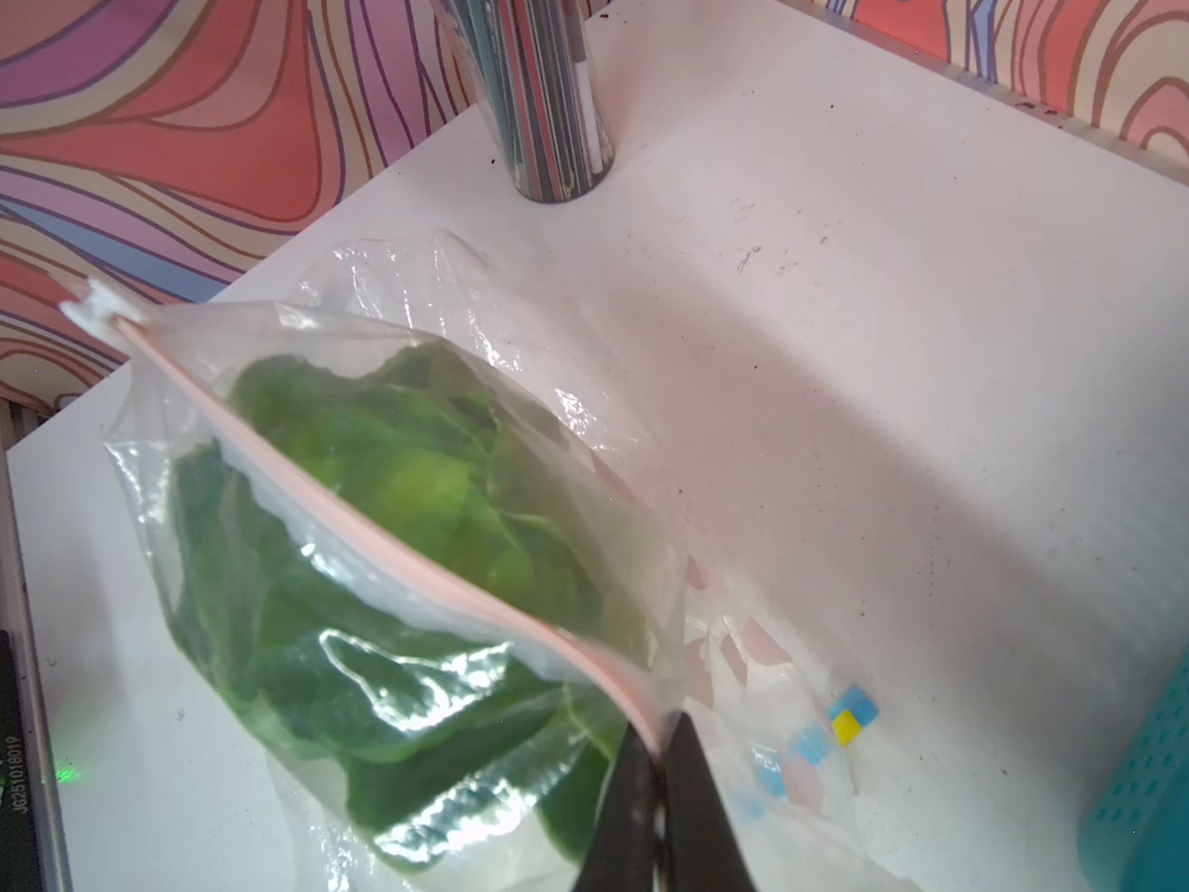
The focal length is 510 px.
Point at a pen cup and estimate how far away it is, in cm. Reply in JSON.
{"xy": [523, 54], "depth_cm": 30.9}
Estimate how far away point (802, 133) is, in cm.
37.8
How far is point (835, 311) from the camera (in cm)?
31.5
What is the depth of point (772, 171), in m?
0.37
